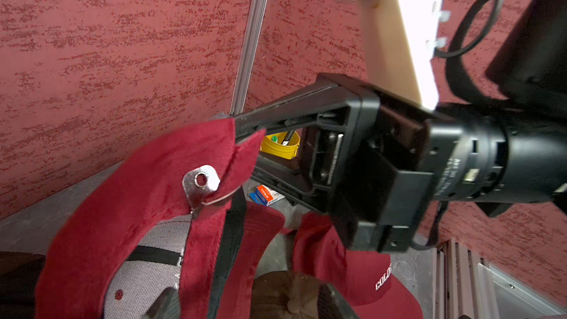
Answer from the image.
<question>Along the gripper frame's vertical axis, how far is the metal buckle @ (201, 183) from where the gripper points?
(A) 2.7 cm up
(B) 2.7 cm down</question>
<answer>(A)</answer>
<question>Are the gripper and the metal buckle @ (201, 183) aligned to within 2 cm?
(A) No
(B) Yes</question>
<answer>(A)</answer>
